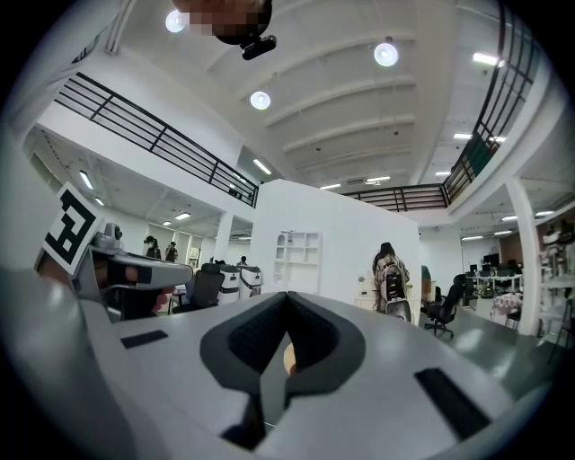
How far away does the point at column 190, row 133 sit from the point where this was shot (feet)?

8.6 feet

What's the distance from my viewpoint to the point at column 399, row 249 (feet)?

6.5 feet

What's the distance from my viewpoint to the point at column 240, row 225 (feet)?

14.6 feet

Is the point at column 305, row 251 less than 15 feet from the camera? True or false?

true

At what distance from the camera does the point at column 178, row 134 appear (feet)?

7.6 feet

